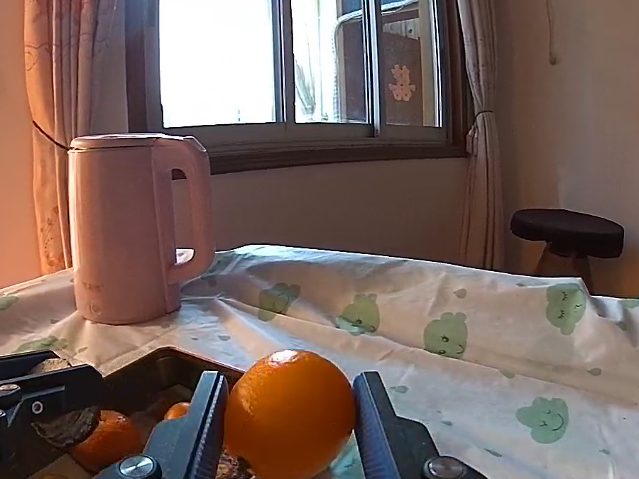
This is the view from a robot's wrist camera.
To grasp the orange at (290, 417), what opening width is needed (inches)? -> 1.3in.
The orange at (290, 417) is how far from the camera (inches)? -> 4.1in.
